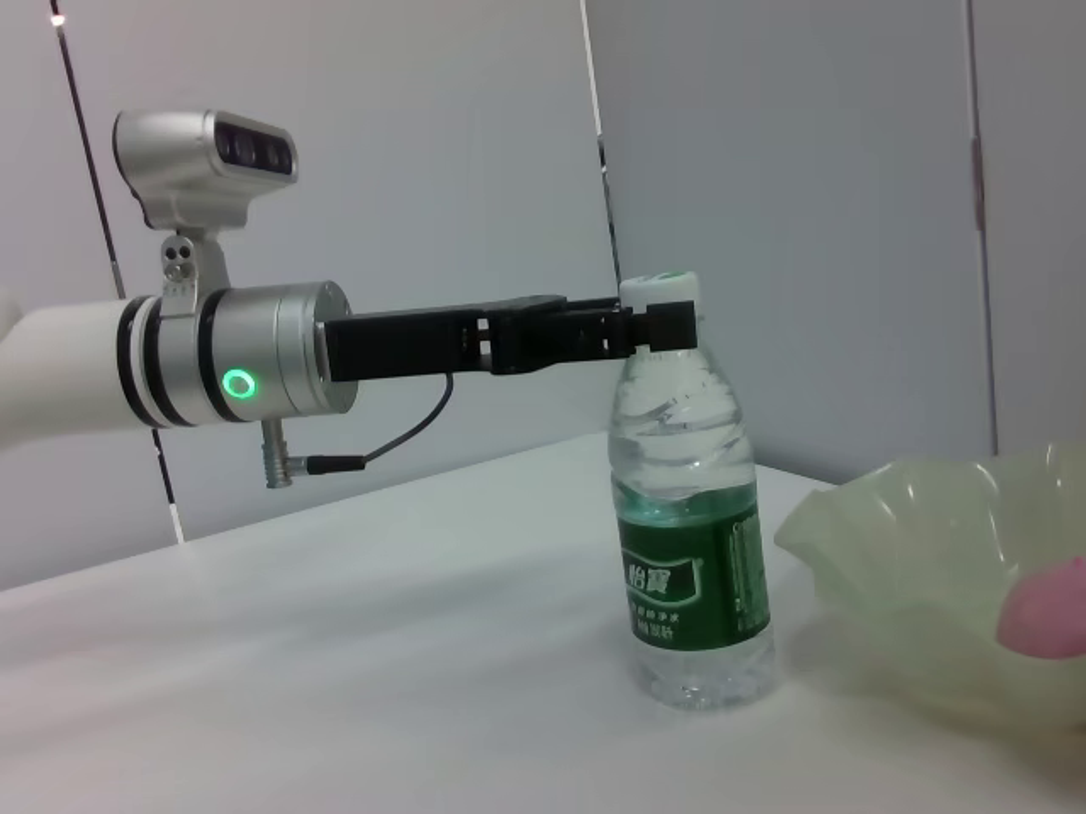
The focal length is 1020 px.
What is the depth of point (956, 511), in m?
0.507
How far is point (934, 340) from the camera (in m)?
0.601
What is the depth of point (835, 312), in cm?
66.9
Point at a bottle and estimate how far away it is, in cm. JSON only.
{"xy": [684, 487], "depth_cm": 40.4}
